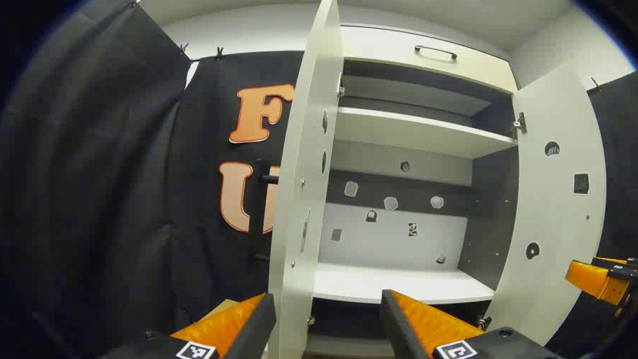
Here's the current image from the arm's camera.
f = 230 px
How far is it from the dark handle at (435,51) over to the shoe cabinet at (402,135)?
Answer: ~33.0 centimetres
does the dark handle at (435,51) sit further than 100 centimetres away from the lens
Reply YES or NO.
Answer: NO
Find the distance between the shoe cabinet at (402,135) and the camera.
Answer: ~65.4 centimetres
Tell me the distance from the viewpoint to the spot at pixel (248,35).
Answer: ~113.1 centimetres
The spot at pixel (320,248) or the spot at pixel (474,85), farther from camera?
Answer: the spot at pixel (320,248)
